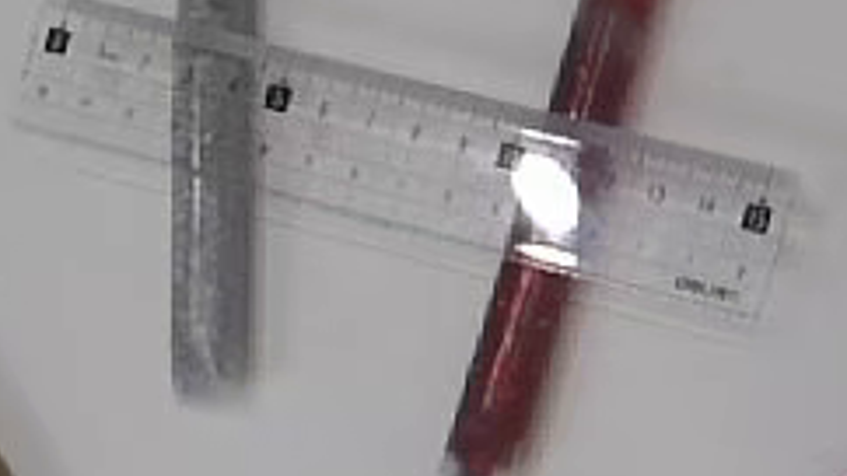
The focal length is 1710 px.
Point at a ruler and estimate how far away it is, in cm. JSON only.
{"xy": [673, 229], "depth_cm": 32.3}
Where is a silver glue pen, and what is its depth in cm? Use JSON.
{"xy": [211, 99], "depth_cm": 34.4}
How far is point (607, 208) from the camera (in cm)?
32.6
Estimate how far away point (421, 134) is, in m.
0.335
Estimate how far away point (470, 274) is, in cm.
34.5
